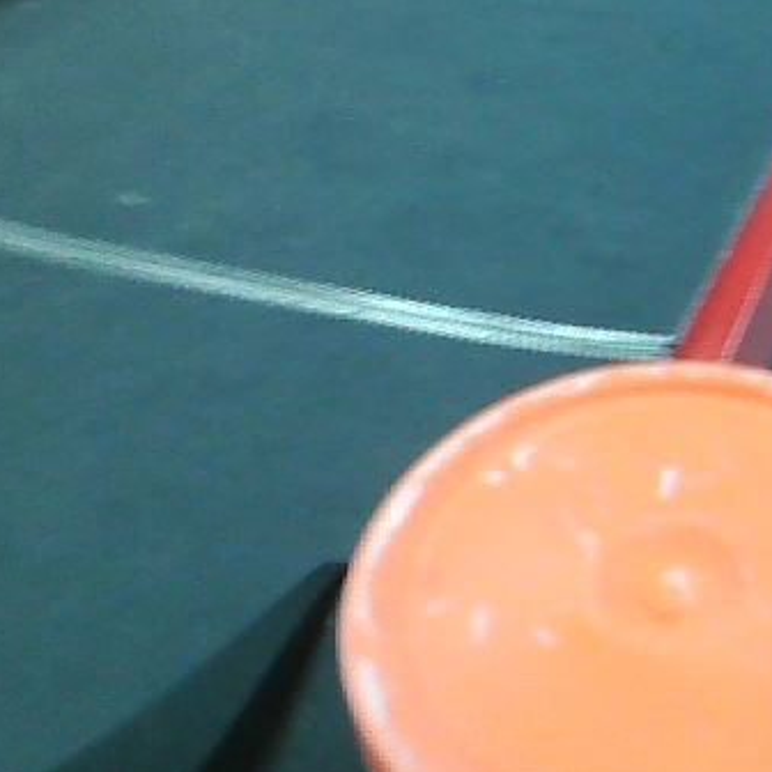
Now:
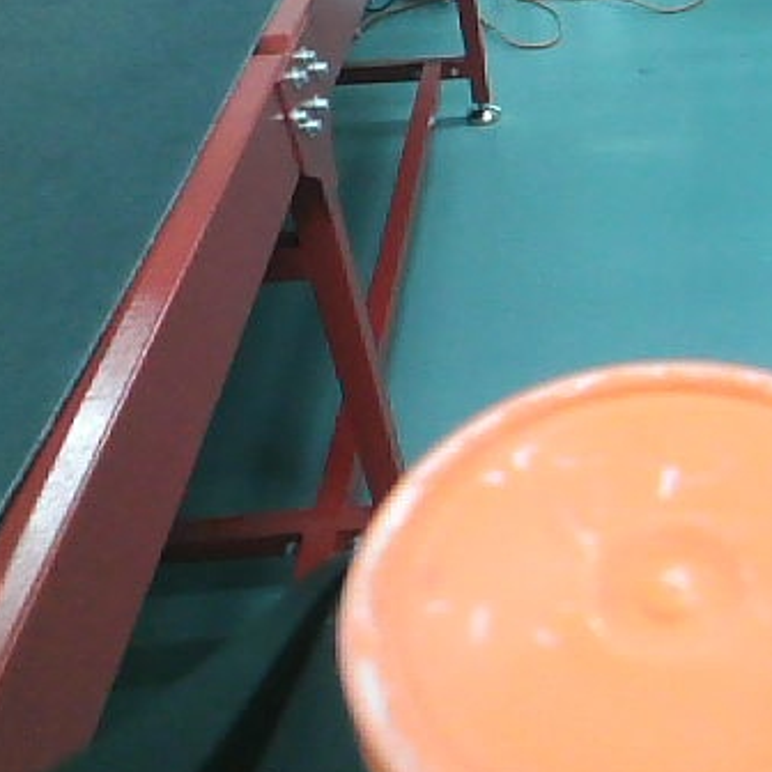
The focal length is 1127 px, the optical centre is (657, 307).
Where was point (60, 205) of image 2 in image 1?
[675, 30]
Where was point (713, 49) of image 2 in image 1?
out of view
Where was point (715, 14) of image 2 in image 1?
out of view
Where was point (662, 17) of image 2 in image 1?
out of view
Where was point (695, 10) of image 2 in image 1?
out of view
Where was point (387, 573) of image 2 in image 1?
on the gripper
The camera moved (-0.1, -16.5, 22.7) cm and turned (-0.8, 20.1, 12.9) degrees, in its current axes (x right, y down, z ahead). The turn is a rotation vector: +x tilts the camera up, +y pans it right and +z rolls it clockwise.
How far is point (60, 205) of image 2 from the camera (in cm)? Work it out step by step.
In image 1: (675, 30)
Lens distortion: small
Corrected for the turn = (675, 30) rotated by (0.8, -20.1, -12.9) degrees = (196, 44)
Disparity in y = 44 − 205 = -161 px
Pixels from centre = 44 − 307 = -263 px
Depth = (focal length × move down − pixels from centre × move ahead) / disparity = (1127 × (-16.5) − (-263) × 22.7) / (-161) = (-18595.5 − (-5970.1)) / (-161) = -12625.4 / (-161) = 78.4 cm
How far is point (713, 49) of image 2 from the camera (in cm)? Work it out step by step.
In image 1: out of view, so can't triangulate
Depth ≈ 256.6 cm
